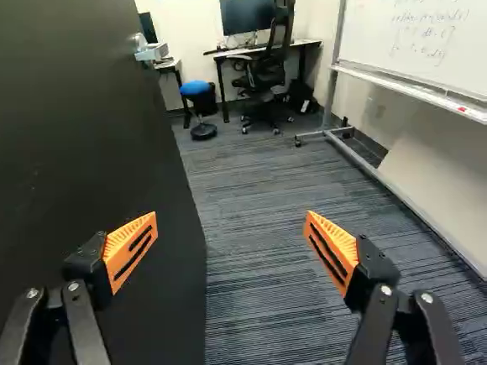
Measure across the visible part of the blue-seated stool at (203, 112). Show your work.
Actual span ≈ 62.1 cm
Edges: (195, 81), (210, 138)
Span in pixels = √((210 - 195)² + (138 - 81)²) = 59 px
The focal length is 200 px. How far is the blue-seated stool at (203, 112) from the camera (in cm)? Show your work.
Distance = focal length × actual span / span in pixels = 200 × 62.1 / 59 = 210.5 cm
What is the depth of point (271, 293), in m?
0.945
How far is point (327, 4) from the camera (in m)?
2.051
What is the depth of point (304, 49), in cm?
262.1
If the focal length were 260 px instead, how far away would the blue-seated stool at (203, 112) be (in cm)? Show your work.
Distance = focal length × actual span / span in pixels = 260 × 62.1 / 59 = 273.7 cm
